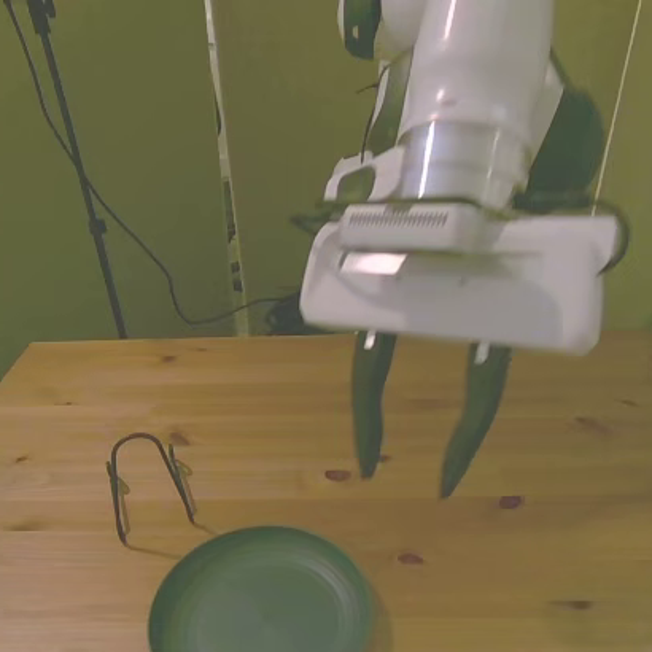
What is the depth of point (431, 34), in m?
0.387
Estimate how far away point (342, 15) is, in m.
0.766
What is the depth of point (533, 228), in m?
0.360
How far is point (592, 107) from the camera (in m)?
0.462
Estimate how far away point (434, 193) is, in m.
0.372
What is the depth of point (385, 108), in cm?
44.2
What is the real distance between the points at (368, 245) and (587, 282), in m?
0.147
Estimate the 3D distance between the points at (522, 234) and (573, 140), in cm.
14.8
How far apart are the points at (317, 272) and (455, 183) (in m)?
0.118
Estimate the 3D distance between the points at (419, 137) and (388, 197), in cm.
4.0
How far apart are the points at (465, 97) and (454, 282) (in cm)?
10.9
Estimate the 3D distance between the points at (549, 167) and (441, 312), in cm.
17.0
